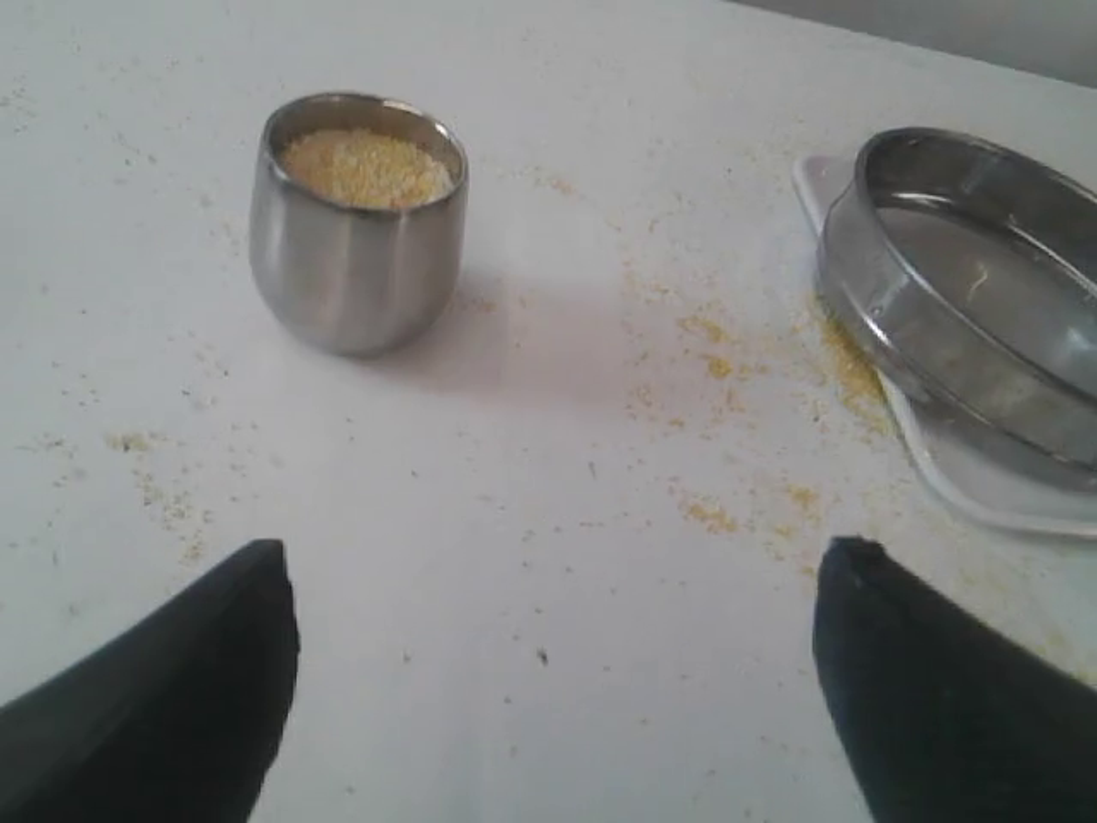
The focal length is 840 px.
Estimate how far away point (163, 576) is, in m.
0.240
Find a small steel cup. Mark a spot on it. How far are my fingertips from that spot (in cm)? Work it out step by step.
Where the fingertips would meet: at (558, 598), depth ≈ 12.0 cm
Small steel cup: at (355, 282), depth ≈ 27.3 cm
Ahead = object depth - fingertip depth = 27.3 - 12.0 = 15.3 cm
Right of the fingertips ≈ -6.3 cm
Down from the fingertips ≈ -6.1 cm
Straight-line distance = sqrt(ahead^2 + right^2 + down^2) = sqrt(15.3^2 + (-6.3)^2 + (-6.1)^2) = 17.6 cm
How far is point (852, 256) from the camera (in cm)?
38.3
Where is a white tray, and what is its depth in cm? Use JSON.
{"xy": [1000, 496], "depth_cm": 35.6}
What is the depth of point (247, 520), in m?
0.259
